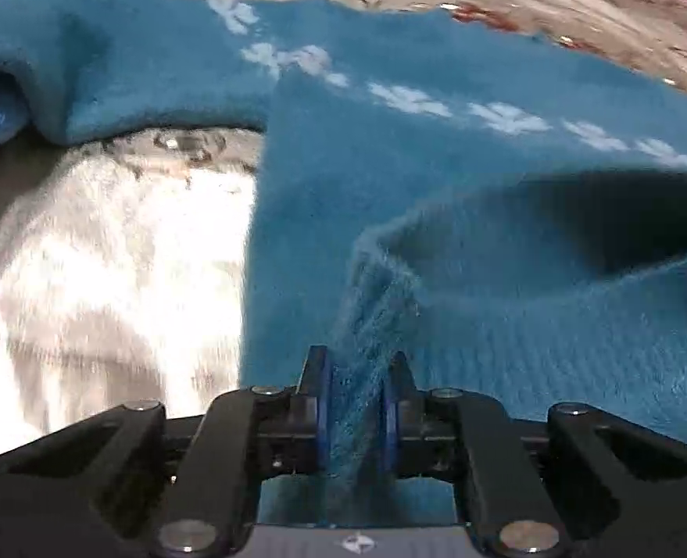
The estimated depth of the spot at <105, 509> from the camera is 6.7 cm.
The spot at <633, 377> appears at a camera distance of 18.4 cm.
From the viewpoint, the spot at <54, 260> is farther than the spot at <668, 337> by approximately 3.9 cm.
From where the picture was taken, the spot at <456, 416> is about 10.0 cm away.
The distance from the camera to the spot at <42, 416> is 18.5 cm.
The distance between the camera and the spot at <216, 302> comes out to 23.7 cm.
